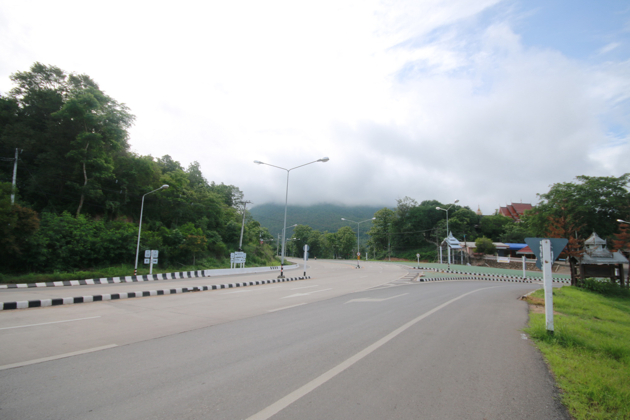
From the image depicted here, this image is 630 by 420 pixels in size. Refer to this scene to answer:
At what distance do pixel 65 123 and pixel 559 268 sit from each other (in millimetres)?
59712

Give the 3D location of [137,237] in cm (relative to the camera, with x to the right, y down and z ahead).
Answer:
(-1632, 252, 2847)

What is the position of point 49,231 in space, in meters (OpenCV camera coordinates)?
(-19.16, 1.57, 22.31)

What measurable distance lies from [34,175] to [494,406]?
115ft

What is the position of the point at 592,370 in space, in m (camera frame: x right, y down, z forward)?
(4.22, 2.44, 4.71)

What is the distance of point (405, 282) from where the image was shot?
21.2 metres

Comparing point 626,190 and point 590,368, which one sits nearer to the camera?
point 590,368

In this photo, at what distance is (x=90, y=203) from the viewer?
29422mm

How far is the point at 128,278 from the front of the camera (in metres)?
21.0

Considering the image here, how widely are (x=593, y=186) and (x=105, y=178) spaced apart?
51.1m

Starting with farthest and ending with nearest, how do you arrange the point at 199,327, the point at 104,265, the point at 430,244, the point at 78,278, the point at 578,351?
the point at 430,244 > the point at 104,265 > the point at 78,278 > the point at 199,327 > the point at 578,351

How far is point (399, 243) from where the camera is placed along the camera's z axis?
242ft

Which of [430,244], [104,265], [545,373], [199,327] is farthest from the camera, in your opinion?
[430,244]

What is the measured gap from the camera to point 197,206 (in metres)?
40.7

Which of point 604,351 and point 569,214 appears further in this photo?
point 569,214

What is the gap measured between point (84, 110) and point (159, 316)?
26351 millimetres

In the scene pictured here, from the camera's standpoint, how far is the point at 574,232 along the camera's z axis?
2634 centimetres

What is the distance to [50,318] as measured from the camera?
8.02 m

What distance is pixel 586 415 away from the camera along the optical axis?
3379mm

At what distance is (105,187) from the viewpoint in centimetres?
3016

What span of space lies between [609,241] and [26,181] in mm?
58743

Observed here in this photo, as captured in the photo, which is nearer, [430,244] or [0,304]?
[0,304]

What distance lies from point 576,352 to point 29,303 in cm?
1460
